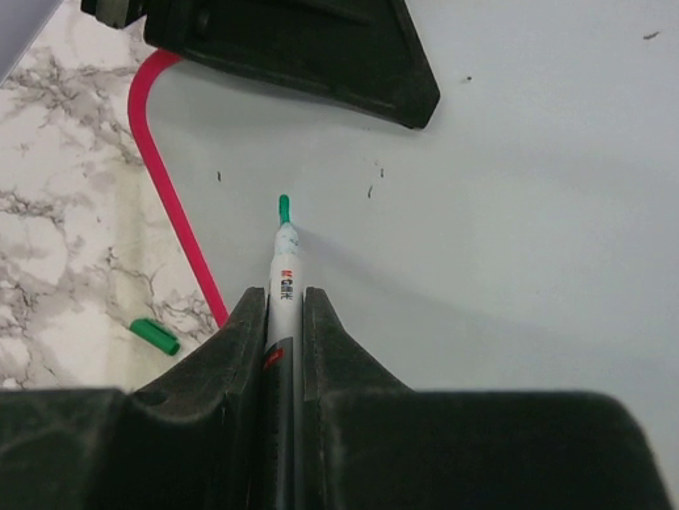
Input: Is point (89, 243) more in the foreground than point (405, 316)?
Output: Nope
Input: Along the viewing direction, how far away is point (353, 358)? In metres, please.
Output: About 0.10 meters
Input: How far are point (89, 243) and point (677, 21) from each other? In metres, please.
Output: About 0.42 meters
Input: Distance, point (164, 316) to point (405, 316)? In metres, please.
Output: About 0.24 meters
